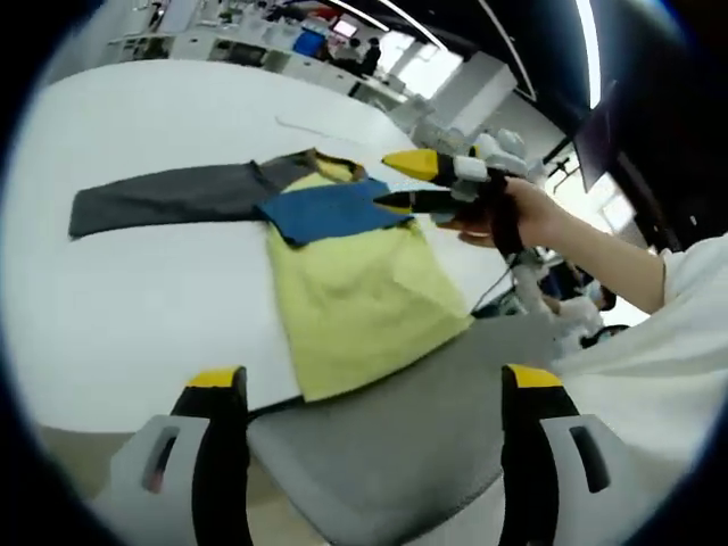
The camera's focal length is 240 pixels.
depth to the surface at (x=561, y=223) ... 21 centimetres.
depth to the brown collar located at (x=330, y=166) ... 48 centimetres.
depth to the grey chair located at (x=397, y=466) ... 20 centimetres.
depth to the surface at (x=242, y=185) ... 31 centimetres.
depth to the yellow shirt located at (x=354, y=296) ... 31 centimetres.
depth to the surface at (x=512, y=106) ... 355 centimetres.
